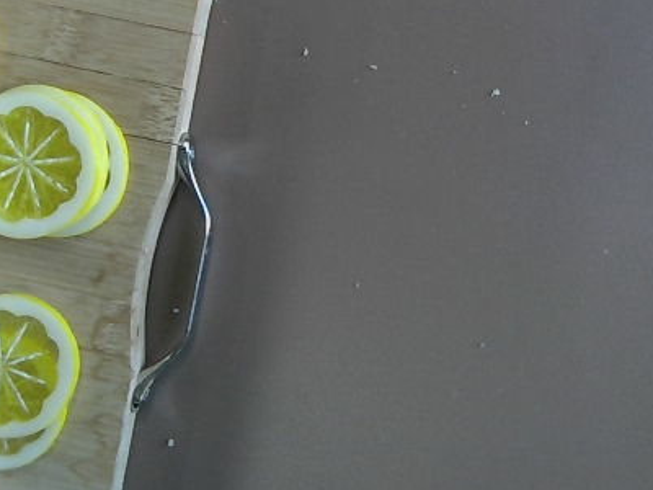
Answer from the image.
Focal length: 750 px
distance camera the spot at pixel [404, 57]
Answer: approximately 31.1 cm
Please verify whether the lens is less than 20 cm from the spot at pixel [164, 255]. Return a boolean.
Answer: false
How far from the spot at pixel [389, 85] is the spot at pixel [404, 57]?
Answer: approximately 1.3 cm
